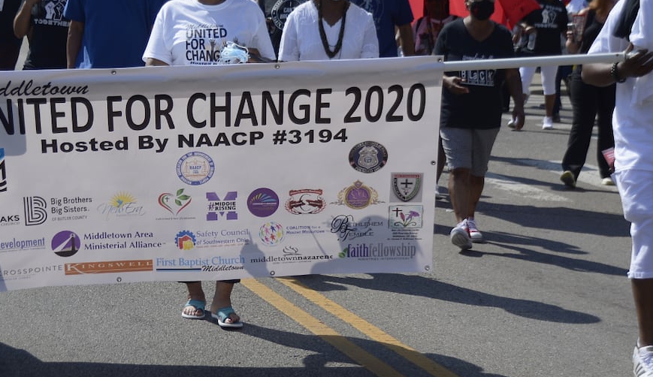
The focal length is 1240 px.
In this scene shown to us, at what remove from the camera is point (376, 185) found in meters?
5.89

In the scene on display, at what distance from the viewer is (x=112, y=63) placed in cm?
774

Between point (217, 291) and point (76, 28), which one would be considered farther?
point (76, 28)

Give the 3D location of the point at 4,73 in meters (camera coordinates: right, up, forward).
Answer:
(-1.43, 0.52, 5.43)

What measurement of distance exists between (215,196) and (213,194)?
0.05 feet

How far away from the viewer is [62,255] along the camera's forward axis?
5627mm

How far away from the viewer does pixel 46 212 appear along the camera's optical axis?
18.3 feet

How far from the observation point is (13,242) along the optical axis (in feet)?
18.2

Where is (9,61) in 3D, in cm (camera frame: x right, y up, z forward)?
(-278, 112, 1069)

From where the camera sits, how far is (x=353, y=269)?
5939 mm

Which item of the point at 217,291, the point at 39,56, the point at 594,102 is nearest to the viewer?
the point at 217,291

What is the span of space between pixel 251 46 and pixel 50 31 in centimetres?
357

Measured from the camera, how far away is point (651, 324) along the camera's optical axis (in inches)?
233

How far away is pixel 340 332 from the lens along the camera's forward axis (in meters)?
6.56

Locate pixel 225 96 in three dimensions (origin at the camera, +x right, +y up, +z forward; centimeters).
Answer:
(-47, 42, 567)

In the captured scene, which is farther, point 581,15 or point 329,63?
point 581,15

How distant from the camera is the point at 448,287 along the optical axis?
786 cm

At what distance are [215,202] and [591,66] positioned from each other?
72.7 inches

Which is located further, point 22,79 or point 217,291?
point 217,291

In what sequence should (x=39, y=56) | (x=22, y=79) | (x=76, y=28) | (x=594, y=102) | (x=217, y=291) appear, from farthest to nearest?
1. (x=594, y=102)
2. (x=39, y=56)
3. (x=76, y=28)
4. (x=217, y=291)
5. (x=22, y=79)

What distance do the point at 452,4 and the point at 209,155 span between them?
11798mm

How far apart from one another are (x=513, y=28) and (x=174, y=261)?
1148 centimetres

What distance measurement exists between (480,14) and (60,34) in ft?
10.7
